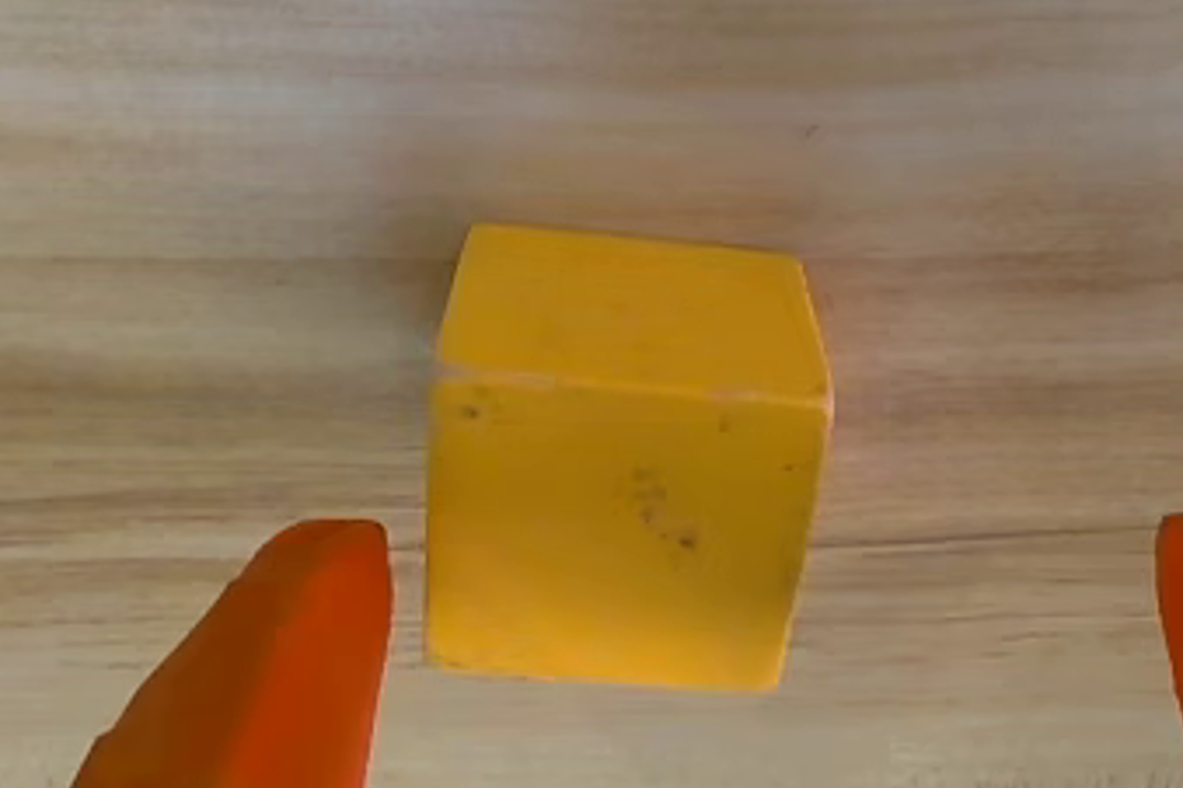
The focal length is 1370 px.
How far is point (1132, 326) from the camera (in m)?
0.177
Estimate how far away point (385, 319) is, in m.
0.172
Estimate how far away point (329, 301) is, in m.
0.171
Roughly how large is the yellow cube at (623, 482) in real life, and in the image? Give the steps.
Actual size ~ 5.1 cm
Opposite edges: (606, 677), (645, 243)
Apparent size = sqrt((645 - 606)**2 + (677 - 243)**2) = 436 px
